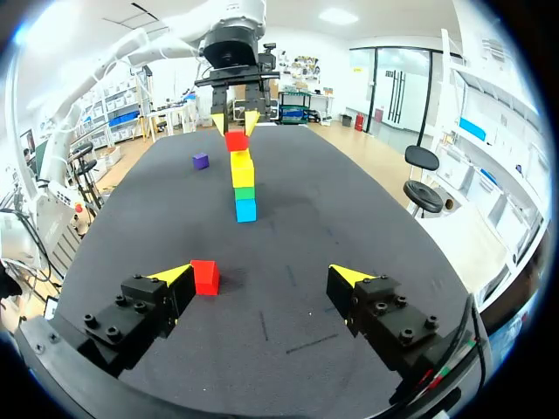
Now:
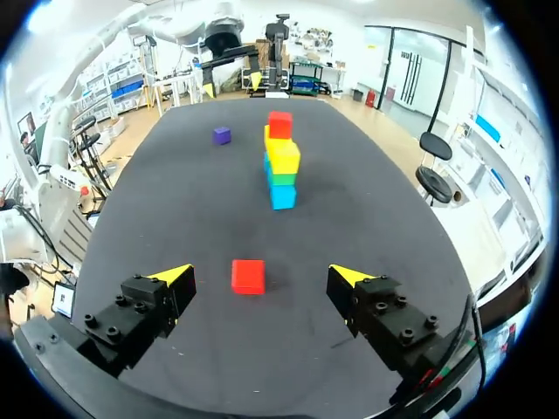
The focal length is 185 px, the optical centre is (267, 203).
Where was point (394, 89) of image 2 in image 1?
[382, 110]
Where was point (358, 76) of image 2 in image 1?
[346, 101]
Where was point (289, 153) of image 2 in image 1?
[246, 166]
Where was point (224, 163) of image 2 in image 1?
[199, 185]
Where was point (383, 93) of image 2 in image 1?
[370, 116]
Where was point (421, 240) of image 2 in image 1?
[397, 244]
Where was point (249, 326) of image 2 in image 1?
[204, 324]
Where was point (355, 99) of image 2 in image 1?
[344, 124]
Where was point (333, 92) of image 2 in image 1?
[322, 119]
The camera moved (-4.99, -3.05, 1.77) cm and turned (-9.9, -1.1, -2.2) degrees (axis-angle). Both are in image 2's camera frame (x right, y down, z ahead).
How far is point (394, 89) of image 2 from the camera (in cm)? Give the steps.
Same point in image 1: (382, 110)
Lens distortion: too large to triangulate
Depth ≈ 295.2 cm
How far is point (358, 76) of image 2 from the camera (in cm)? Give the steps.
Same point in image 1: (346, 101)
Lens distortion: too large to triangulate
Depth ≈ 365.7 cm
